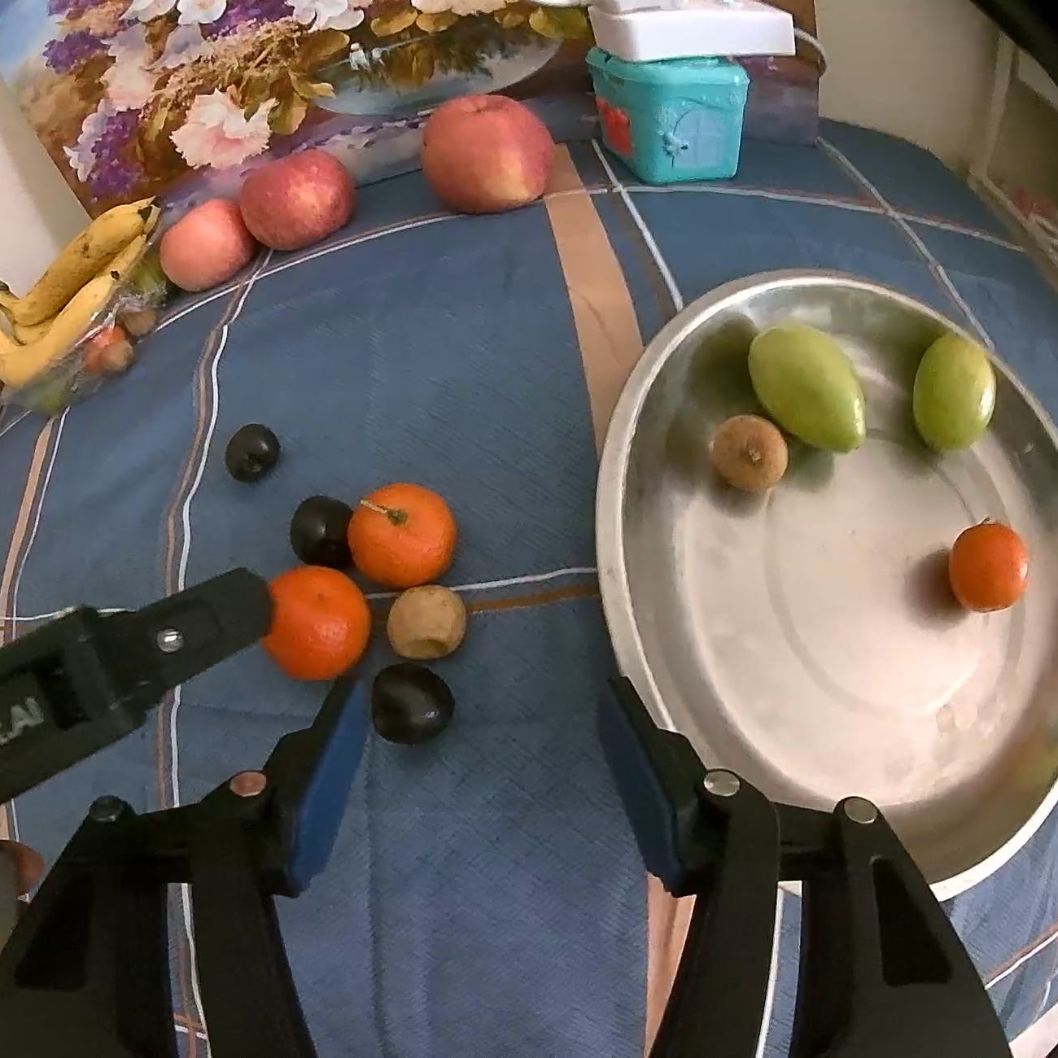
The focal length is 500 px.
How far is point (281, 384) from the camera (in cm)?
21.9
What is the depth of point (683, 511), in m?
0.15
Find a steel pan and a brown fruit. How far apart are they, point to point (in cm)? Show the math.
Steel pan: at (644, 456), depth: about 14.4 cm
Brown fruit: at (426, 621), depth: about 14.9 cm
Gap in the image plane: about 8.3 cm
Depth gap = 14.9 - 14.4 = 0.5 cm
Distance = sqrt(gap in the image plane^2 + depth gap^2) = sqrt(8.3^2 + 0.5^2) = 8.3 cm
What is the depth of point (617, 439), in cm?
13.8
